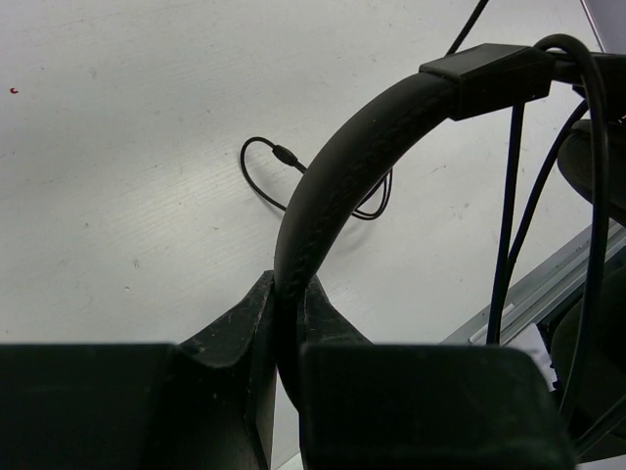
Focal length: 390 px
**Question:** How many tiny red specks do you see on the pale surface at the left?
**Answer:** One

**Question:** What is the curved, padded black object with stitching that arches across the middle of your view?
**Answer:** A headset's headband

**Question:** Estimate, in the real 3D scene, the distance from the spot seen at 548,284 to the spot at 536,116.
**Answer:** About 20.4 cm apart.

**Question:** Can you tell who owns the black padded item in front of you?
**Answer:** No, I can't tell its owner.

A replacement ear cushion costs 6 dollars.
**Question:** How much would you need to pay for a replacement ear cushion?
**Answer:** 6 dollars

